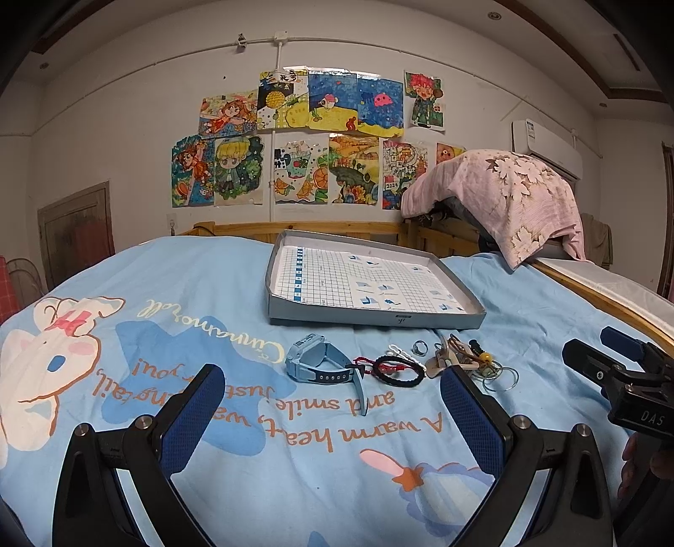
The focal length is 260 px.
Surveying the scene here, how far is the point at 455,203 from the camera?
0.787m

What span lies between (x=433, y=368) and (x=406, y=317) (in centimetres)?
9.0

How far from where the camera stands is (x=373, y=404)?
0.233 m

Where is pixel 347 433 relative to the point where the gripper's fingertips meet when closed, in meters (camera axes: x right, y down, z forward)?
(0.013, 0.085, 0.068)

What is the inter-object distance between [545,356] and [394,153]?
1.221 m

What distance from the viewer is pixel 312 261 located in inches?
18.87

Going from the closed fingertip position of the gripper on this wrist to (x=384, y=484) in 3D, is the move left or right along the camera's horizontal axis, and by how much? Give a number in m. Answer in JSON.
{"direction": "right", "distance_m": 0.037}

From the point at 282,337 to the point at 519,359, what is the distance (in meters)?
0.319

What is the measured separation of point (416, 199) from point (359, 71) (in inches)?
30.67

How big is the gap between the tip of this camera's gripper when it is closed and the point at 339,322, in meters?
0.231

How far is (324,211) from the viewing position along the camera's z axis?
1244 mm

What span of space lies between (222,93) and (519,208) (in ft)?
4.520

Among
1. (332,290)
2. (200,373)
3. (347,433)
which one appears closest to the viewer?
(200,373)

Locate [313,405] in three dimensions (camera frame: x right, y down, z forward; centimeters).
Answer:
(-1.9, 10.8, 23.0)

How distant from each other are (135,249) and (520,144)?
6.358 ft

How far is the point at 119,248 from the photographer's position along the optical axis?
113.1cm

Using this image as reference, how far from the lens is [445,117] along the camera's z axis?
3.654ft

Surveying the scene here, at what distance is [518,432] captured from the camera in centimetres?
5.5

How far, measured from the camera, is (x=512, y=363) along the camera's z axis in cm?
27.0

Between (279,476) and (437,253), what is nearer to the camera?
(279,476)

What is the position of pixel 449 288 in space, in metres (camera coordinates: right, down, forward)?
(0.237, -0.008, 0.491)

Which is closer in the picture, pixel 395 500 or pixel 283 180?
pixel 395 500

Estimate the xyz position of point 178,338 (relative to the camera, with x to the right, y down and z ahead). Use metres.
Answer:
(-0.172, 0.051, 0.249)

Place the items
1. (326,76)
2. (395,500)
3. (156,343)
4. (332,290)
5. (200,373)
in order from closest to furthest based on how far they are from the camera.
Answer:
(200,373), (395,500), (156,343), (332,290), (326,76)

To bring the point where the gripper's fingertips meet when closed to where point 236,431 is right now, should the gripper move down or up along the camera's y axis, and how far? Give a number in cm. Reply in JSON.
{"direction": "down", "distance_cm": 7.1}

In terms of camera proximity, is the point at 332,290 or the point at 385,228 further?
the point at 385,228

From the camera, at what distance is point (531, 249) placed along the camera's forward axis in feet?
1.668
